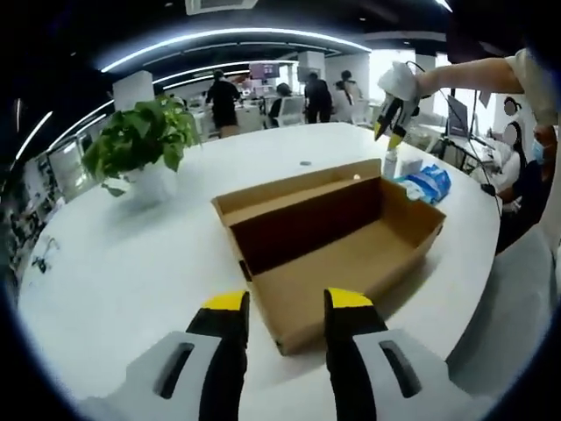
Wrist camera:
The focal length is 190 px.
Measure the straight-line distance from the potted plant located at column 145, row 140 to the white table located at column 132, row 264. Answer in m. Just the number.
0.274
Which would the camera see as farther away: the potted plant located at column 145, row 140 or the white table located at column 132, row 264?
potted plant
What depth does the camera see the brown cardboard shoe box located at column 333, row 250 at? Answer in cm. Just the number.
29.5
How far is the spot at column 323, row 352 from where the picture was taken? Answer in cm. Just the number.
16.7
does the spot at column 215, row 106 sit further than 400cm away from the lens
no
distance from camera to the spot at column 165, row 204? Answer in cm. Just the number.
43.5
